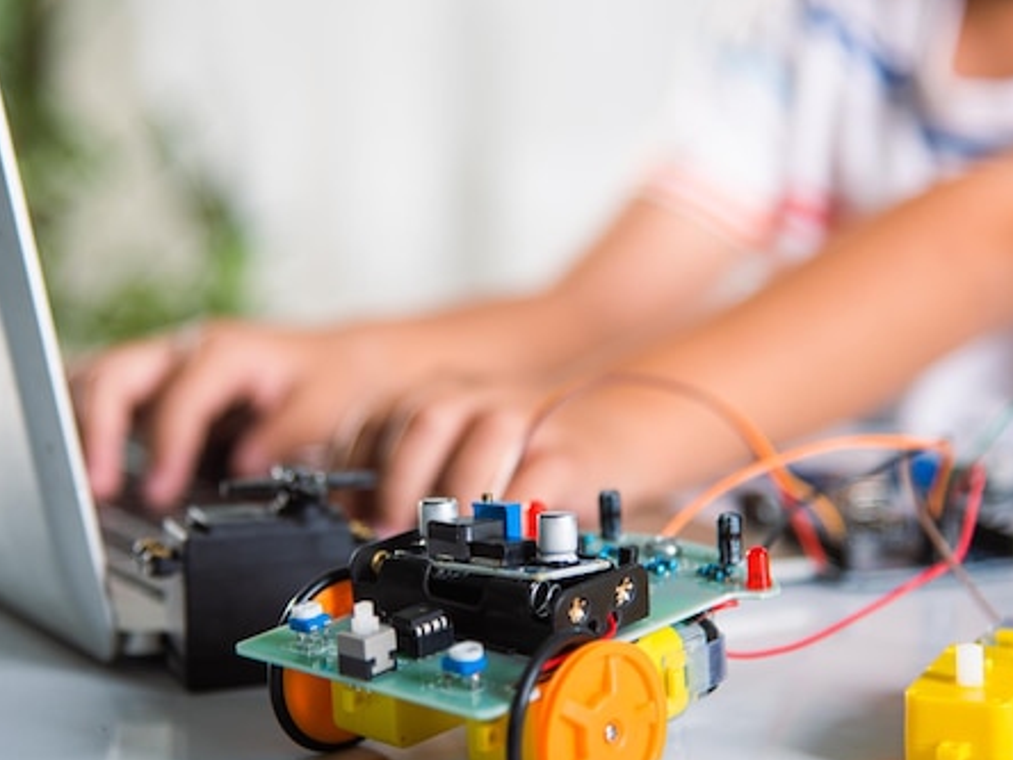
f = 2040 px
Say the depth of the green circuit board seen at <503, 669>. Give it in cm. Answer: It's 33.5 centimetres away.
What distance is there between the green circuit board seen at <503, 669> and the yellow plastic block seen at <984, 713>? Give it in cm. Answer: Around 8.2 centimetres, point to point.
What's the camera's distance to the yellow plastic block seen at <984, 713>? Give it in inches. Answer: Somewhere near 13.5 inches.
